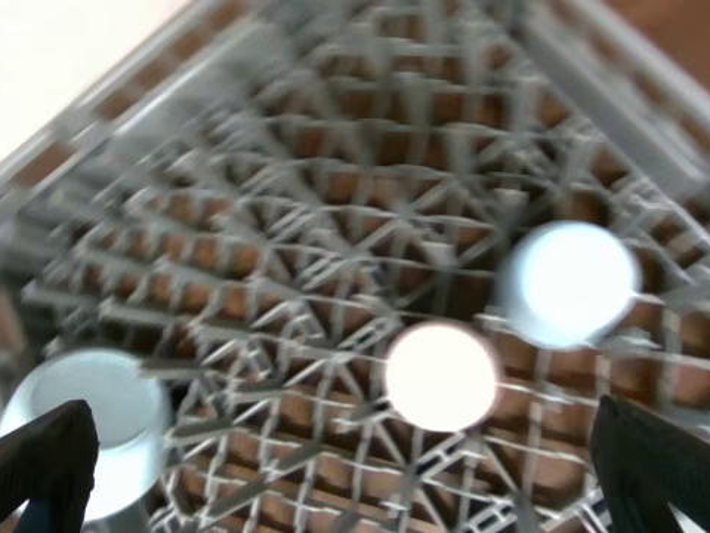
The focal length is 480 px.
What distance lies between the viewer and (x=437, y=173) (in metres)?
0.376

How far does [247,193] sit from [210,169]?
1.81 inches

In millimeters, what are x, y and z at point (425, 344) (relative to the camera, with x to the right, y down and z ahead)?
(39, 43, 266)

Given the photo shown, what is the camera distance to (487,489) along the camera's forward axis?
0.330 meters

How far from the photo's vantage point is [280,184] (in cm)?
41.3

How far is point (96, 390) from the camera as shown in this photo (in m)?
0.328

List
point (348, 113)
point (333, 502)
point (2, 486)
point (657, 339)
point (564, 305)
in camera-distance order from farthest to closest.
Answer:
1. point (348, 113)
2. point (333, 502)
3. point (657, 339)
4. point (564, 305)
5. point (2, 486)

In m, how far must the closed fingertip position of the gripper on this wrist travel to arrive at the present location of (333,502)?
0.300

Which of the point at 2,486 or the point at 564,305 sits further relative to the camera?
the point at 564,305

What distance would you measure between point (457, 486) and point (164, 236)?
322 millimetres

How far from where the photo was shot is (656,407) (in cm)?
31.3

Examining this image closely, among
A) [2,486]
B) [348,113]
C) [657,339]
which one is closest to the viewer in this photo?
[2,486]

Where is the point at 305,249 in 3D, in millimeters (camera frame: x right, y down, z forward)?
(-40, -14, 390)

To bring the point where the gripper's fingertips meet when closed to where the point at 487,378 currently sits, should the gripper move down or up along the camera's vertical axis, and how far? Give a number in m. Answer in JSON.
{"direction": "down", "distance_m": 0.025}

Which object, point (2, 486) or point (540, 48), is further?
point (540, 48)

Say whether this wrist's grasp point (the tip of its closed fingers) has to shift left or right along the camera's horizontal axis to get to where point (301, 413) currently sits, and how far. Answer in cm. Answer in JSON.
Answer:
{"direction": "left", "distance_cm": 4.1}

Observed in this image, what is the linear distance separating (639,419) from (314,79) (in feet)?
1.330

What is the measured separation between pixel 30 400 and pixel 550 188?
1.267 feet

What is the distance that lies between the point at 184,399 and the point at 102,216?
6.95 inches

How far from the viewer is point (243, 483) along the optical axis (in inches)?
14.43

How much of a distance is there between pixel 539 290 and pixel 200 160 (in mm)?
323

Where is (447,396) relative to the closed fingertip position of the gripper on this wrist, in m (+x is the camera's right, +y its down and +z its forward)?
(0.052, 0.036, 0.165)

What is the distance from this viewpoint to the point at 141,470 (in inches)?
12.65

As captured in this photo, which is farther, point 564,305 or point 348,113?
point 348,113

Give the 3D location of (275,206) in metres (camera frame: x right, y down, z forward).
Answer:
(-0.067, -0.051, 0.407)

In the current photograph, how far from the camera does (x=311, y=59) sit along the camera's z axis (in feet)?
1.419

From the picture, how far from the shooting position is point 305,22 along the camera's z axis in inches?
17.07
